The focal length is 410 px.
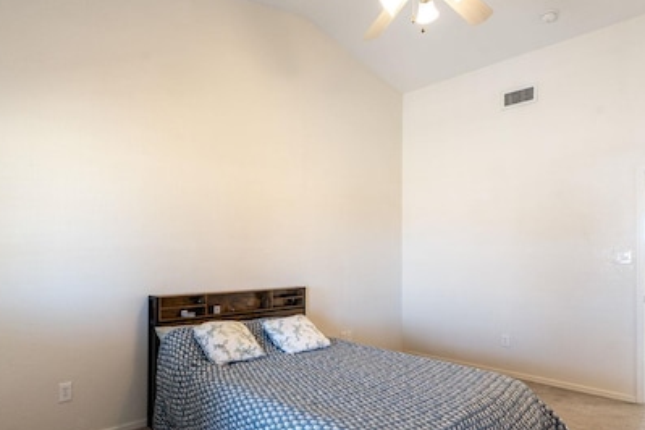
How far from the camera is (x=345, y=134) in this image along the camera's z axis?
14.9 feet

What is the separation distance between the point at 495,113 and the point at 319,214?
2.12m

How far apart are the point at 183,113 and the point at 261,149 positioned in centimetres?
76

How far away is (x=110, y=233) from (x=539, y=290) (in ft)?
12.7

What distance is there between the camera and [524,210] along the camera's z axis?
14.2ft

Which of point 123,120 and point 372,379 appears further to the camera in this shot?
point 123,120

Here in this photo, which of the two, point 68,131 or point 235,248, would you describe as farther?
point 235,248

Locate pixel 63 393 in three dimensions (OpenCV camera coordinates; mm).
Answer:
(-1716, 1181, 2488)

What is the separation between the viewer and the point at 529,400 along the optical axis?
93.1 inches

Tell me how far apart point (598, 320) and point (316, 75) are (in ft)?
11.3

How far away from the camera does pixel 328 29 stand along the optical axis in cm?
430

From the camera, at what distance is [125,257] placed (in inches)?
111

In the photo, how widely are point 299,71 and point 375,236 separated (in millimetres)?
1940

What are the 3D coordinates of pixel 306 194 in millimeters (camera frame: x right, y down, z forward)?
(-180, -182, 4086)

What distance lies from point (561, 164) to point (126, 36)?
3.89 metres

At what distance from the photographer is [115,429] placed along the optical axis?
2695mm

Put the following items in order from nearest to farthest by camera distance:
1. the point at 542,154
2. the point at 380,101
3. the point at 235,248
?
the point at 235,248 < the point at 542,154 < the point at 380,101

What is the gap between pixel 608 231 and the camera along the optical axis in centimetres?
386

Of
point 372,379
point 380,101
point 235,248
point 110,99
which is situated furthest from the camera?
point 380,101

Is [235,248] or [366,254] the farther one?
[366,254]

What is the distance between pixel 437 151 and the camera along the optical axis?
4.98m

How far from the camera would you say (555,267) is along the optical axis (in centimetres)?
410

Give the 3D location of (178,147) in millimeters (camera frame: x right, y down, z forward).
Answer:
(-1133, -511, 3188)
